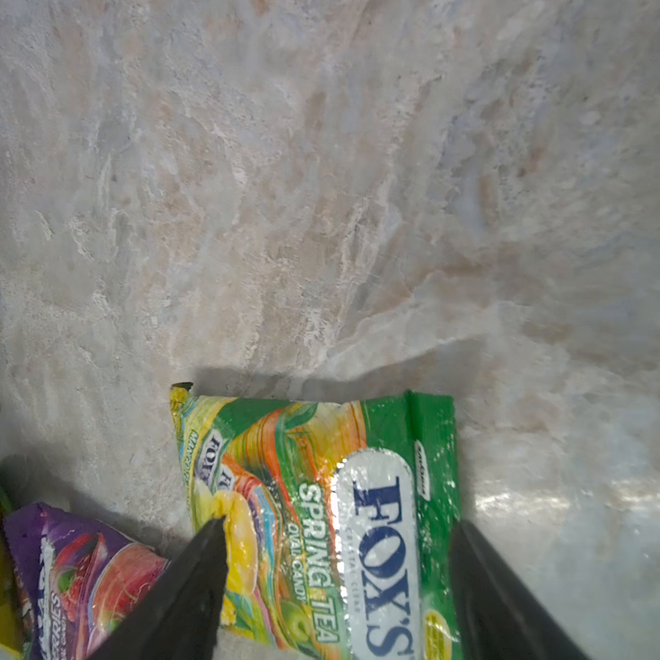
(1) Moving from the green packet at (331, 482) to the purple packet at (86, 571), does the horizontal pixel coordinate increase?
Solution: no
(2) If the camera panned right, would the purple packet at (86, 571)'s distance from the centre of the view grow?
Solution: yes
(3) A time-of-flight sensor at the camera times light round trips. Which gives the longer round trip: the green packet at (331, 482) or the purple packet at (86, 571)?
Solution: the purple packet
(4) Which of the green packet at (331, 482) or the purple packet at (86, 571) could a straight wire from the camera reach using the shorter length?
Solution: the green packet
